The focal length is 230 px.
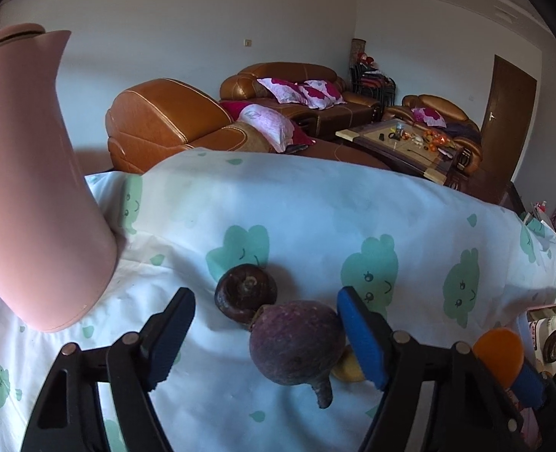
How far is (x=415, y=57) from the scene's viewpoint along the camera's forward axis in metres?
2.671

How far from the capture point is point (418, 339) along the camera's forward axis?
13.1 centimetres

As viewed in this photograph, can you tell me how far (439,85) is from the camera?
8.704 ft

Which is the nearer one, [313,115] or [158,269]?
[158,269]

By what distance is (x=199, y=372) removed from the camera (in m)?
0.111

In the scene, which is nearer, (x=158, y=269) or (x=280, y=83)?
(x=158, y=269)

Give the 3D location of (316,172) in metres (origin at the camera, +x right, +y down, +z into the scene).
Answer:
(0.030, -0.041, 0.174)

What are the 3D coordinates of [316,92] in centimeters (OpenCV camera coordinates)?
(44.2, -147.1, 225.6)

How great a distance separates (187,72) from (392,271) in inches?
93.48

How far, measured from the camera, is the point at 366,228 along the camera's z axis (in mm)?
156

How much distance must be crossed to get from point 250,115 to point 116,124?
0.885 meters

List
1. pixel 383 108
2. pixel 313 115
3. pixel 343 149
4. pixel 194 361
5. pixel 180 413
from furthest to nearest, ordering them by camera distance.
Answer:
1. pixel 383 108
2. pixel 313 115
3. pixel 343 149
4. pixel 194 361
5. pixel 180 413

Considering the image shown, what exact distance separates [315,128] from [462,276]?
2.088 m

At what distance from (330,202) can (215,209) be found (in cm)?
8.2

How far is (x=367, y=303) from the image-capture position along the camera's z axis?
0.498 feet

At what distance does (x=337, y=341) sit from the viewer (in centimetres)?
10.0

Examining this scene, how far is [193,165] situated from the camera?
7.04 inches
